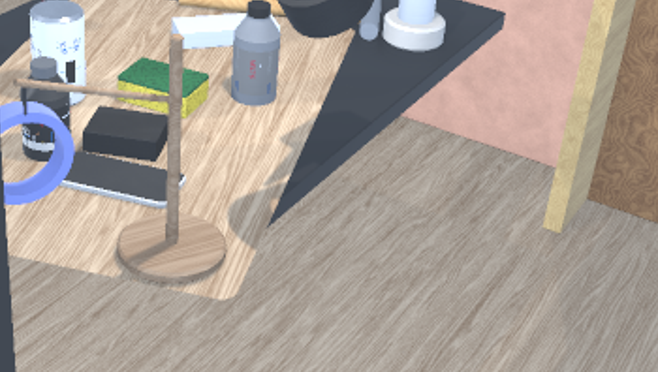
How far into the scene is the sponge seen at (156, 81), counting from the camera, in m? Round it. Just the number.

1.4

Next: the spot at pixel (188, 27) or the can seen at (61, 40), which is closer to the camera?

can seen at (61, 40)

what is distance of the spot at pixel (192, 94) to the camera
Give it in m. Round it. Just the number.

1.4

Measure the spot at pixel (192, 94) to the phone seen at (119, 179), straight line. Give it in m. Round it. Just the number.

0.2

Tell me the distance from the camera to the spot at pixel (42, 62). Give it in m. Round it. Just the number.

1.3

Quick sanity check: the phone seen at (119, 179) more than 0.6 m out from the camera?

yes

